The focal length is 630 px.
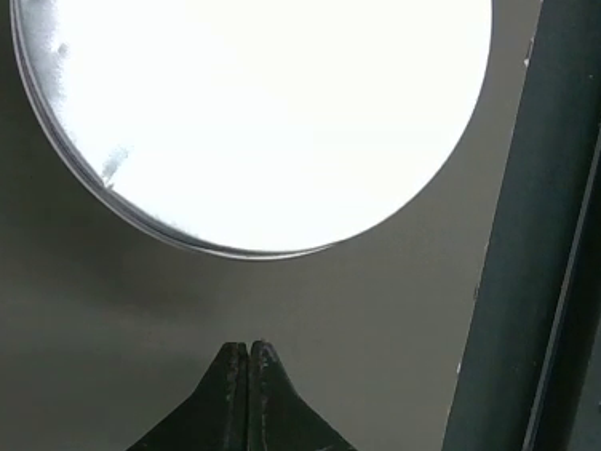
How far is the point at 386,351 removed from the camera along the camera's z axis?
18.9 centimetres

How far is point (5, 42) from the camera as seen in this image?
0.530ft

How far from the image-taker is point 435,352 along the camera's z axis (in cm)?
19.3

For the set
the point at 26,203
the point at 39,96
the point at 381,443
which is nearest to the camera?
the point at 39,96

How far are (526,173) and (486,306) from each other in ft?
0.142

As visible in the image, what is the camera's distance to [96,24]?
100mm

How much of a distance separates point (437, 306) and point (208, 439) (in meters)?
0.119

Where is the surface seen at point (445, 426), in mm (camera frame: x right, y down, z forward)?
(45, 63, 195)

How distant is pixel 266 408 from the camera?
101mm

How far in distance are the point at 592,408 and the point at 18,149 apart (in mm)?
191

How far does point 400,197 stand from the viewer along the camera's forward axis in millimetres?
114

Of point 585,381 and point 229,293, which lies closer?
point 229,293

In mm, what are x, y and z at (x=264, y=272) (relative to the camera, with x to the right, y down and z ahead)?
(-11, 14, 180)

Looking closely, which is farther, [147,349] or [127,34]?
[147,349]

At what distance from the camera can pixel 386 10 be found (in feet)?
0.367

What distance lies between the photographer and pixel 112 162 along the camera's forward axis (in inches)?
3.96

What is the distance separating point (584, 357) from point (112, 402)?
0.487 feet

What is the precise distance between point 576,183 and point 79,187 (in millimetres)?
154

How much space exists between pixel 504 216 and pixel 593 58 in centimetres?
5.7

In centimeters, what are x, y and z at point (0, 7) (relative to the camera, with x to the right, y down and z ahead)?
(-7.8, -5.7, 16.1)

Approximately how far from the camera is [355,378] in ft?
0.616

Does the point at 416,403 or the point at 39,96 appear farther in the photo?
the point at 416,403

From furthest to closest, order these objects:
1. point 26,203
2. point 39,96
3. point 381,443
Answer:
point 381,443 > point 26,203 > point 39,96
